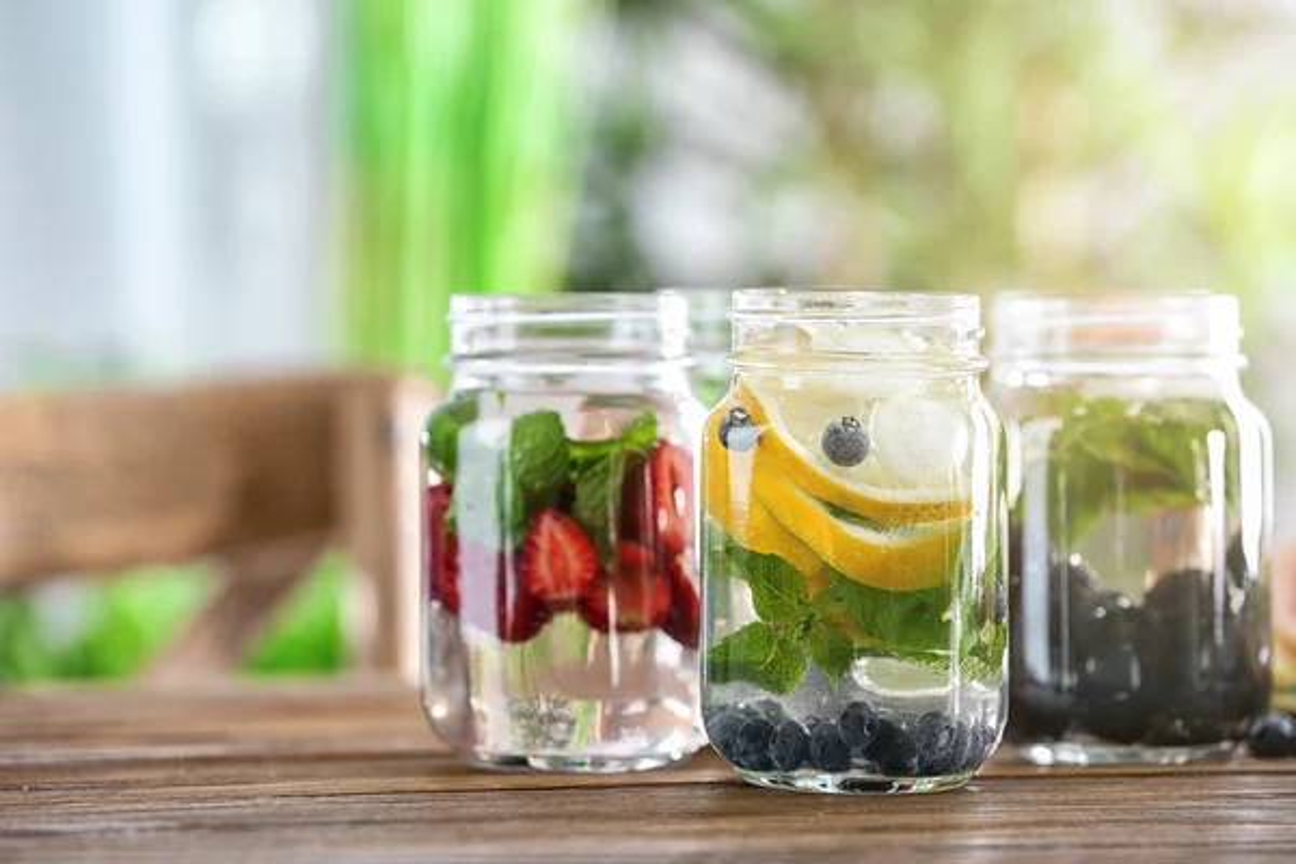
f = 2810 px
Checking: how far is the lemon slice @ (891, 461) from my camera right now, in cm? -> 72.8 centimeters
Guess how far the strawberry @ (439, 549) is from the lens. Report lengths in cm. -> 79.2 centimeters
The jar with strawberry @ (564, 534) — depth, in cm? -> 77.0 centimeters
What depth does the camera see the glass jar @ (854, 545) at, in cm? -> 71.9 centimeters
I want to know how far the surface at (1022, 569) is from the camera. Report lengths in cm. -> 79.8 centimeters
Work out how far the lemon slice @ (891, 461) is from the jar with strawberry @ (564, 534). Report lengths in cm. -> 9.7 centimeters
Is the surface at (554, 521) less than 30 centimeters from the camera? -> nope
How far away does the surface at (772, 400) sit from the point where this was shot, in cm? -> 74.4 centimeters
